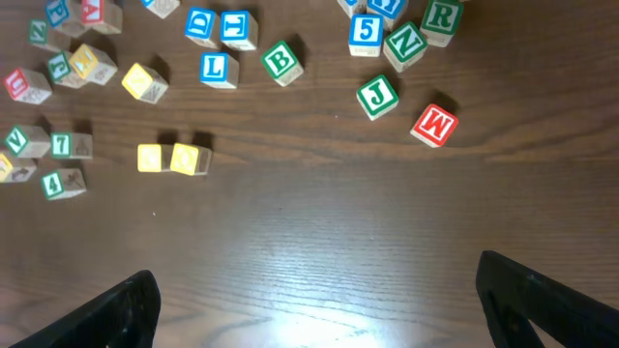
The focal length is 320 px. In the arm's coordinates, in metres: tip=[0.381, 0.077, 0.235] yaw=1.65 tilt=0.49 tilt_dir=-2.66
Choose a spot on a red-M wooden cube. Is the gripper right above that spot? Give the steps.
Red-M wooden cube: pixel (432, 124)
Spot straight below the gripper: (354, 210)
Offset right in the image ≈ 0.073 m
Offset up in the image ≈ 0.083 m
Image right, in the arm's axes = (cos(yaw), sin(yaw)) = (cos(1.65), sin(1.65)) = (-0.079, 0.997)
Image up, in the arm's axes = (-sin(yaw), cos(yaw)) = (-0.997, -0.079)
Move = offset right × image right + offset up × image up = 0.073 × (-0.079, 0.997) + 0.083 × (-0.997, -0.079) = (-0.089, 0.066) m
Goal = tip + move = (0.381, 0.077) + (-0.089, 0.066) = (0.292, 0.143) m
Distance to move = √((-0.089)² + 0.066²) = 0.111 m
Lined up (within 0.02 m)? 0.111 ≥ 0.02, so no
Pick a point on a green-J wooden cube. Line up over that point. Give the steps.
Green-J wooden cube: pixel (377, 96)
Spot straight below the gripper: (354, 210)
Offset right in the image ≈ 0.024 m
Offset up in the image ≈ 0.111 m
Image right, in the arm's axes = (cos(yaw), sin(yaw)) = (cos(1.65), sin(1.65)) = (-0.079, 0.997)
Image up, in the arm's axes = (-sin(yaw), cos(yaw)) = (-0.997, -0.079)
Move = offset right × image right + offset up × image up = 0.024 × (-0.079, 0.997) + 0.111 × (-0.997, -0.079) = (-0.113, 0.015) m
Goal = tip + move = (0.381, 0.077) + (-0.113, 0.015) = (0.268, 0.092) m
Distance to move = √((-0.113)² + 0.015²) = 0.114 m
Already lined up (within 0.02 m)? 0.114 ≥ 0.02, so no
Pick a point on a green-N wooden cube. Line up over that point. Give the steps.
Green-N wooden cube: pixel (403, 43)
Spot straight below the gripper: (354, 210)
Offset right in the image ≈ 0.048 m
Offset up in the image ≈ 0.159 m
Image right, in the arm's axes = (cos(yaw), sin(yaw)) = (cos(1.65), sin(1.65)) = (-0.079, 0.997)
Image up, in the arm's axes = (-sin(yaw), cos(yaw)) = (-0.997, -0.079)
Move = offset right × image right + offset up × image up = 0.048 × (-0.079, 0.997) + 0.159 × (-0.997, -0.079) = (-0.162, 0.035) m
Goal = tip + move = (0.381, 0.077) + (-0.162, 0.035) = (0.219, 0.112) m
Distance to move = √((-0.162)² + 0.035²) = 0.166 m
Already lined up (within 0.02 m)? 0.166 ≥ 0.02, so no
